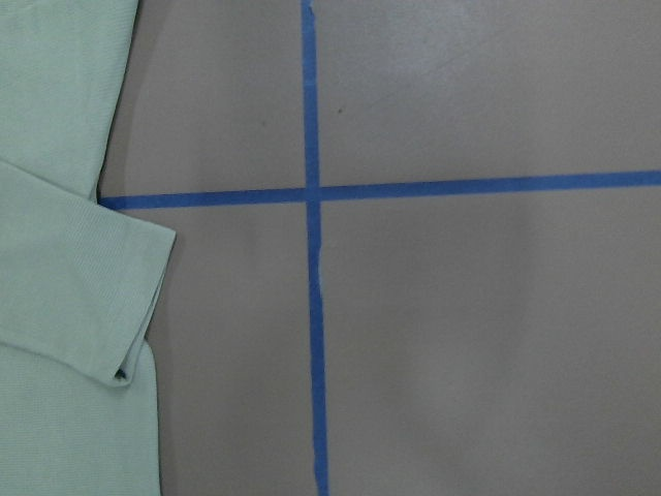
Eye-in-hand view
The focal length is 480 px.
Relative to the camera, pixel x=239, y=174 sits at a depth of 33.9 cm.
The distance of pixel x=239, y=174 from pixel x=149, y=293 is about 10.7 cm.
The picture puts pixel x=98, y=348 at a depth of 33.9 cm.
The depth at pixel x=125, y=368 is 33.9 cm.
In this image, the depth of pixel x=87, y=380 is roughly 34.5 cm.
Between pixel x=7, y=360 and pixel x=119, y=187, the distance is 15.3 cm.
Relative to the camera, pixel x=119, y=187 sits at a depth of 34.9 cm.
